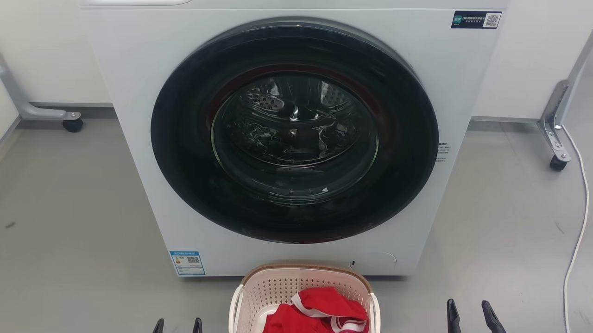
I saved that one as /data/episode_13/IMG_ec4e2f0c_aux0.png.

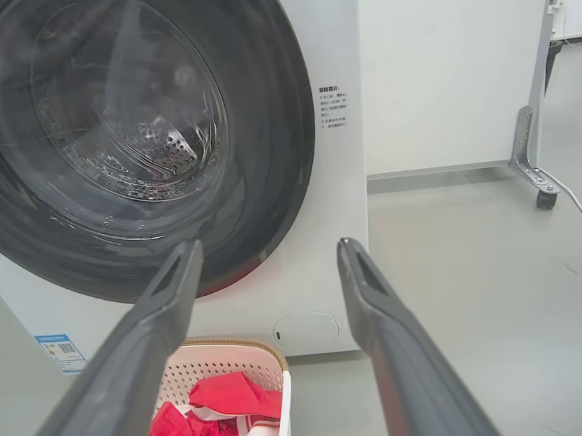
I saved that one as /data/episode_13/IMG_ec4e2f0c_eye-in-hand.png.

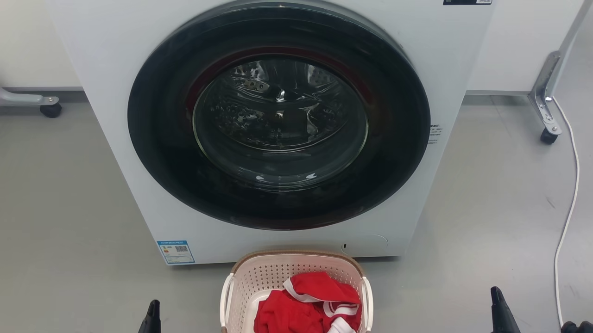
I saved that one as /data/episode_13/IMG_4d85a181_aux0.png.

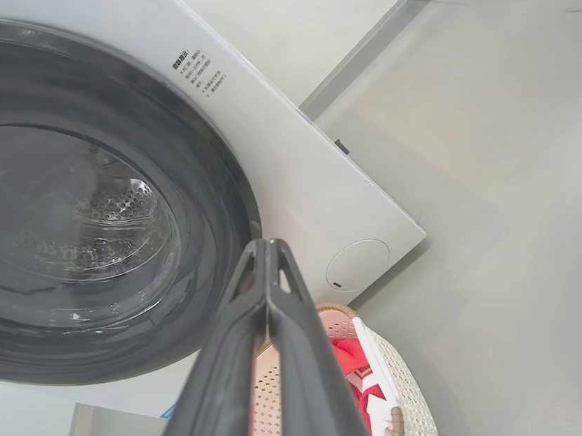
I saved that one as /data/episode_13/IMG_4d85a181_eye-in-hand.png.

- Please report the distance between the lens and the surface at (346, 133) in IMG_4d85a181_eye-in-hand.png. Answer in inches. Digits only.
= 38.6
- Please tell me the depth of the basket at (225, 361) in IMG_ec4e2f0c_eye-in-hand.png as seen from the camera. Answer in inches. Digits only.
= 20.7
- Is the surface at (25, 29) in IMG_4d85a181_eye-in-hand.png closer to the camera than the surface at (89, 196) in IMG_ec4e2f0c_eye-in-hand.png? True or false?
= True.
